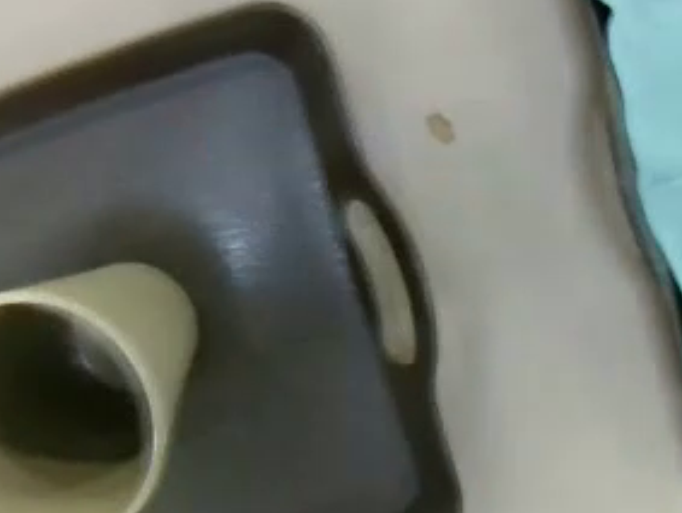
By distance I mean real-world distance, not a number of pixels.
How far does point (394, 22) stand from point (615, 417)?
0.238 meters

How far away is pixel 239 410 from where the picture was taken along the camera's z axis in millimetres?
440

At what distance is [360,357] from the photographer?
0.438m

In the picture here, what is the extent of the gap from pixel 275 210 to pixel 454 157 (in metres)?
0.091

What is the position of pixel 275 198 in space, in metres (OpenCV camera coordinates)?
(-0.032, -0.028, 0.426)

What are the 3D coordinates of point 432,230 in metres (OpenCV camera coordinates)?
(0.045, -0.013, 0.434)

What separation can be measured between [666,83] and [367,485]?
10.12 inches

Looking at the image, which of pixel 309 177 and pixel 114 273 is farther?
pixel 309 177

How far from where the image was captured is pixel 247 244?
16.90 inches

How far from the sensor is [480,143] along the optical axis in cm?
42.8

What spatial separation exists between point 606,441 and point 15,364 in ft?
0.999

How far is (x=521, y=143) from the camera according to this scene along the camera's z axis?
0.429 m

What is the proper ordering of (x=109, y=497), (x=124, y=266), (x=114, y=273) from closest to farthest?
1. (x=109, y=497)
2. (x=114, y=273)
3. (x=124, y=266)

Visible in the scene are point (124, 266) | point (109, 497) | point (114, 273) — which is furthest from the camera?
point (124, 266)

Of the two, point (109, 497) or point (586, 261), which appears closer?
point (109, 497)

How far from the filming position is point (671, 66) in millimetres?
407

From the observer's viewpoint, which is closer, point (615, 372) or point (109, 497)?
point (109, 497)

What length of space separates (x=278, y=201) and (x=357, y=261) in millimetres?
49

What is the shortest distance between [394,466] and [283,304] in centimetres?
10.3

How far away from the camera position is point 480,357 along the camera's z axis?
17.42 inches

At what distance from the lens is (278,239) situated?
1.408ft

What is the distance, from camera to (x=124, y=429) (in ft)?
1.433

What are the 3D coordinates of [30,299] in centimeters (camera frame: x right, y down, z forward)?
(-10.0, 1.2, 26.9)
